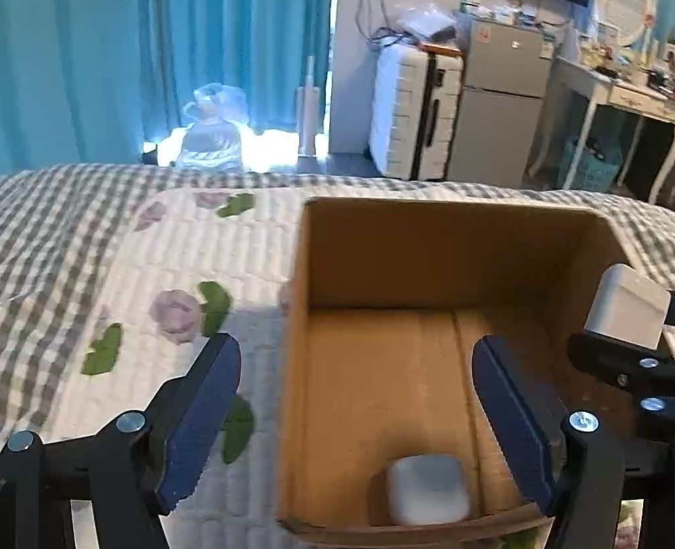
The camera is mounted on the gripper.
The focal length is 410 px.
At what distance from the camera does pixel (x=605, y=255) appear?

Estimated at 250 mm.

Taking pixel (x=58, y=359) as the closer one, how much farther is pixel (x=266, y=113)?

1728 mm more distance.

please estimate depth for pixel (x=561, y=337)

The camera is 295 mm from pixel (x=561, y=337).

